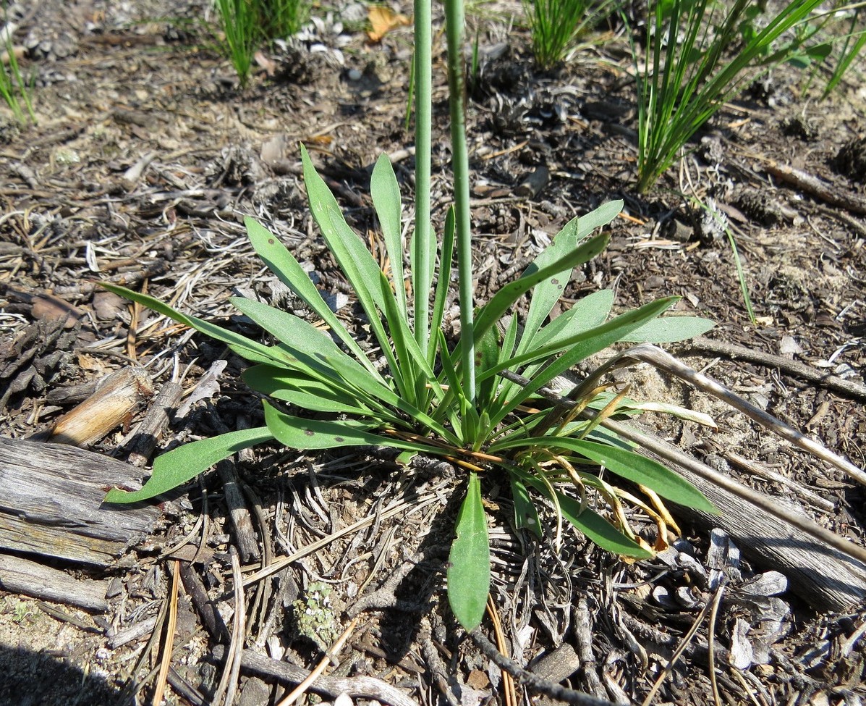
The distance from the camera to the narrow basal leaf near column 623, row 467 is 0.22 m.
From the viewpoint of this photo, the rosette of green leaves is 0.25 m away.
Measured in 3D, the distance from the rosette of green leaves near column 436, row 379 to the green lanceolate leaf near column 207, row 327 is 0.08 m.
The green lanceolate leaf near column 207, row 327 appears at a camera distance of 0.24 m.
From the viewpoint of this photo, the piece of bark near column 104, row 408 is 0.26 m away.
The light-colored dry stick near column 333, row 537 is at a depth of 0.24 m.
Measured point to point, the narrow basal leaf near column 623, row 467 and the piece of bark near column 104, row 408 are 0.18 m apart.
